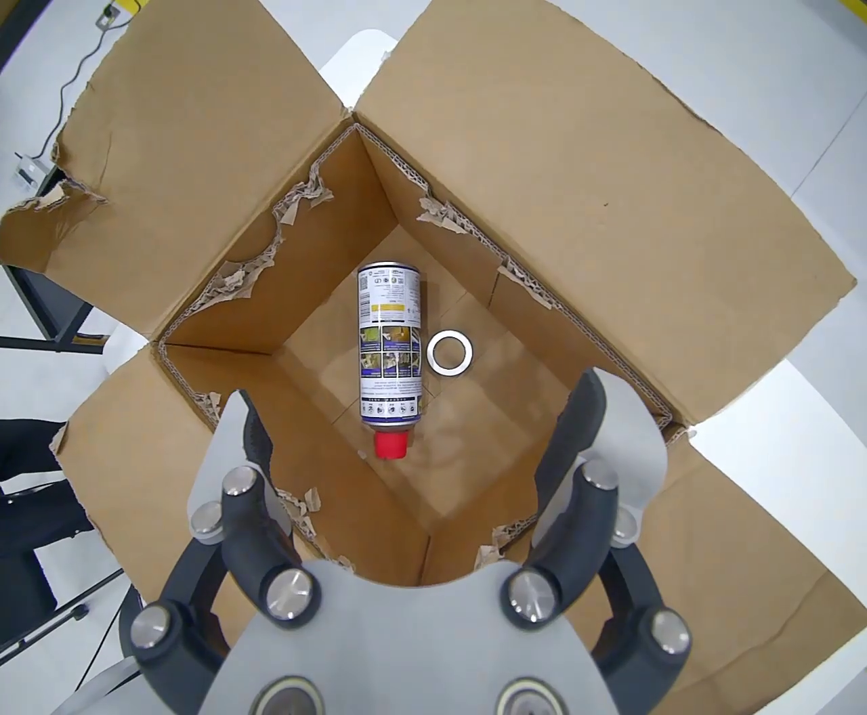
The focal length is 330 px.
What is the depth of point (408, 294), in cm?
32.2
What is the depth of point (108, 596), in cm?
105.2
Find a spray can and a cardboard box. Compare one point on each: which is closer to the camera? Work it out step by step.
Spray can: pixel (388, 344), depth ≈ 31.7 cm
Cardboard box: pixel (577, 170), depth ≈ 18.8 cm
Depths: 18.8 < 31.7
Answer: cardboard box
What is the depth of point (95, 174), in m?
0.19
